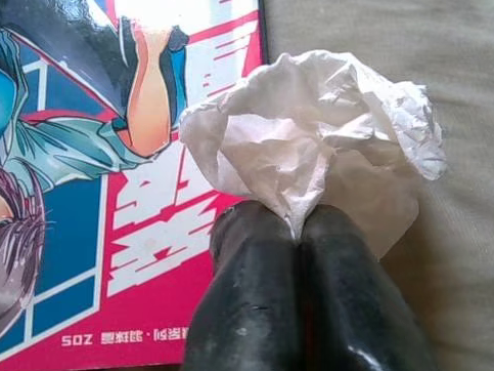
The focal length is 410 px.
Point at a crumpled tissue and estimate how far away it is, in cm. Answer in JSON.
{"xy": [320, 130], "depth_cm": 10.2}
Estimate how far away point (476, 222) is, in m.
0.137
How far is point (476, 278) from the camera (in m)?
0.133
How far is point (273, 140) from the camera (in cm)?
10.4
